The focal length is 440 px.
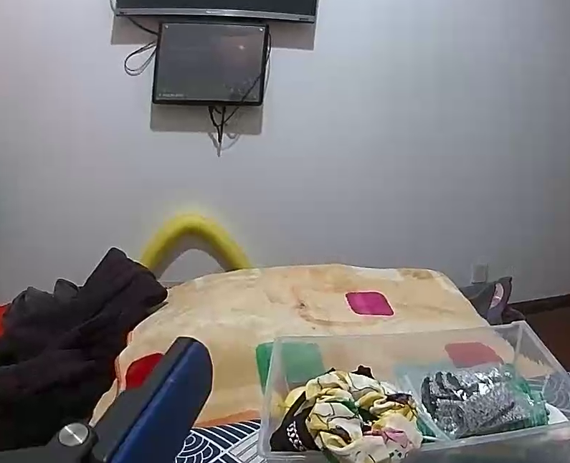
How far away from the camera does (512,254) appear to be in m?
1.922

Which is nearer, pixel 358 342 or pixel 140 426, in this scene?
pixel 140 426

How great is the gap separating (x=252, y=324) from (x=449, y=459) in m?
0.487

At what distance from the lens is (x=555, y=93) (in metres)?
1.735

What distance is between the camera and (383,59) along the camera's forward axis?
62.66 inches

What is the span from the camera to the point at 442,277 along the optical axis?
1.041 metres

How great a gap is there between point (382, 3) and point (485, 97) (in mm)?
608

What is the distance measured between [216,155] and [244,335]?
3.347 ft

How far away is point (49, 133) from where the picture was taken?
1.471 m

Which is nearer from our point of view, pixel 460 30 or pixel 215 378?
pixel 215 378

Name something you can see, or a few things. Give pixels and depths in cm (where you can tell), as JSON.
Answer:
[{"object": "clear plastic box", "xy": [566, 442]}, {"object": "yellow floral scrunchie", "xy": [359, 421], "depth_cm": 26.9}, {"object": "beige blanket", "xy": [322, 304], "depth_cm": 87.3}]

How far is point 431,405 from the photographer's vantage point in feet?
1.004

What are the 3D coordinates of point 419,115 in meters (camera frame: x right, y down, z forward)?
(0.531, -0.470, 1.674)

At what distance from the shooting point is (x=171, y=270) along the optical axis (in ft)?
5.482

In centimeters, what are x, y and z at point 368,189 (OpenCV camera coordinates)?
(32.8, -16.7, 172.1)

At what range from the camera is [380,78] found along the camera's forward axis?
1.609 metres

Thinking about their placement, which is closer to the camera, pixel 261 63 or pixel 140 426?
pixel 140 426

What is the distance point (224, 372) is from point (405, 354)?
327 mm
